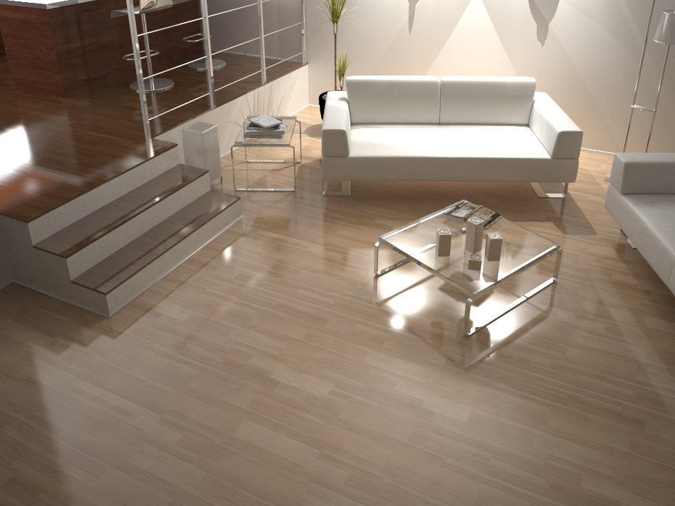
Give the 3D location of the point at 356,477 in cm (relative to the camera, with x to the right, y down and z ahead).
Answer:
(7, 84, 248)

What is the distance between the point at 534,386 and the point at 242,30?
4.77 m

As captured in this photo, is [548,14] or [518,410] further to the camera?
[548,14]

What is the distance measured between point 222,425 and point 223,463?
18cm

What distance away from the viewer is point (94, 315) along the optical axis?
3313mm

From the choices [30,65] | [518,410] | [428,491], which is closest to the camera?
[428,491]

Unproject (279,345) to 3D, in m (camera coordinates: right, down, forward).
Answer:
(-0.28, 0.45, 3.11)

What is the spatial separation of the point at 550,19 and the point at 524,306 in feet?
8.87

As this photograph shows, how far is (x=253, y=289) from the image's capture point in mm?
3496

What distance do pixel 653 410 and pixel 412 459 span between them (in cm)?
109

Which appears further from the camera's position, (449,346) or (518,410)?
(449,346)

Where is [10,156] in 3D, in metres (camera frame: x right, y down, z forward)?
(-2.15, -0.63, 3.97)

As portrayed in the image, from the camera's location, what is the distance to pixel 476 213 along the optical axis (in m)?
3.61

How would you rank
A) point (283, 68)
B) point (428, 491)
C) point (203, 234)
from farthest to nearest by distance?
point (283, 68) → point (203, 234) → point (428, 491)

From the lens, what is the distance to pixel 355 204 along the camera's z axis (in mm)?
4339

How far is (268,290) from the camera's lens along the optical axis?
3491 mm

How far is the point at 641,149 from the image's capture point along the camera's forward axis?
4.97 m

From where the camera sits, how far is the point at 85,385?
289 cm

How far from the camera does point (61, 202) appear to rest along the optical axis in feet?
11.2

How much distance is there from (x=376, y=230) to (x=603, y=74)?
2.44 m

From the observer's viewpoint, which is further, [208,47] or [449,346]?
[208,47]

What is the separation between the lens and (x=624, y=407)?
276 centimetres

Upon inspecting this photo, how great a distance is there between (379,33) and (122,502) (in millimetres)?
4422
